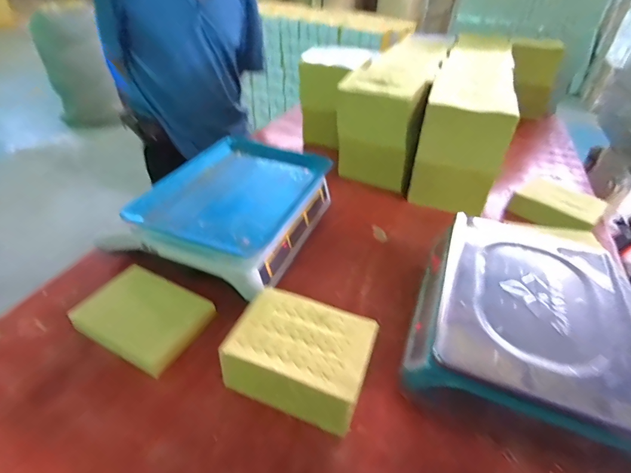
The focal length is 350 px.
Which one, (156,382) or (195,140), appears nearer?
(156,382)

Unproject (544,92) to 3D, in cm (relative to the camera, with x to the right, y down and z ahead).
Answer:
(72.9, -45.7, 112.7)

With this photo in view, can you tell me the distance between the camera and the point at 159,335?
1.597 feet

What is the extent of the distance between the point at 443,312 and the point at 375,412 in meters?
0.15

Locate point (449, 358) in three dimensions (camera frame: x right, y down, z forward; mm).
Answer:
(144, 130, 380)

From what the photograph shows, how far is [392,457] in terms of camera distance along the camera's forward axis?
39.6 centimetres

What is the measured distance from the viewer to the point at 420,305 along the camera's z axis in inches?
20.35

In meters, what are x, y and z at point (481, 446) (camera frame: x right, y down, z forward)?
(0.191, 0.242, 0.408)

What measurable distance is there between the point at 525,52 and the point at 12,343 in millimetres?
1424

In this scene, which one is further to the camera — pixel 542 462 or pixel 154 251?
pixel 154 251

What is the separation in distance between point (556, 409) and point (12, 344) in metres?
0.66

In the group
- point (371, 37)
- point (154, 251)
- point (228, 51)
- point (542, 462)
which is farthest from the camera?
point (371, 37)

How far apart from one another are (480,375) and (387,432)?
13.0 cm

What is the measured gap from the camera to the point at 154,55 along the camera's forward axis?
39.58 inches

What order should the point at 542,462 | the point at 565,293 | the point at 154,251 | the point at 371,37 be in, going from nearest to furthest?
the point at 542,462 → the point at 565,293 → the point at 154,251 → the point at 371,37

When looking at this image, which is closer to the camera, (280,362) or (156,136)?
(280,362)

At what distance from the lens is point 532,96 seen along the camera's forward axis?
115.3cm

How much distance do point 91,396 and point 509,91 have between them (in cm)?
87.7

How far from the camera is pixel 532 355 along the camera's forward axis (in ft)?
1.28

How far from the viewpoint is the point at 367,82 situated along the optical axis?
73.7 cm

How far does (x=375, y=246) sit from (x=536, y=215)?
35.8 cm

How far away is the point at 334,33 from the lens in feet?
7.27

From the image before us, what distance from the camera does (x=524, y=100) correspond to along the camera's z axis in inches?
45.65
